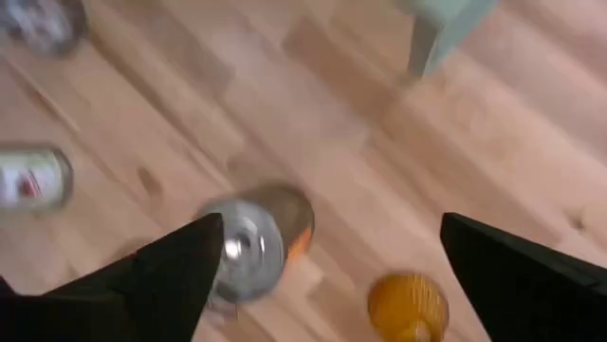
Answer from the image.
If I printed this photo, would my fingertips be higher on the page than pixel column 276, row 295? Yes.
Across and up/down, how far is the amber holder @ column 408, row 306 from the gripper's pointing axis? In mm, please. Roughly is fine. Right 69 mm; down 134 mm.
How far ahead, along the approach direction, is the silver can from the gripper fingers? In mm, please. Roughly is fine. 79 mm.
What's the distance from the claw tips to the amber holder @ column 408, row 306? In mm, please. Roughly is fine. 180 mm.
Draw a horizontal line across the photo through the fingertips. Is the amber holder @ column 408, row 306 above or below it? Below.
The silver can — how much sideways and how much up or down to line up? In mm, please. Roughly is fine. Left 51 mm; down 59 mm.
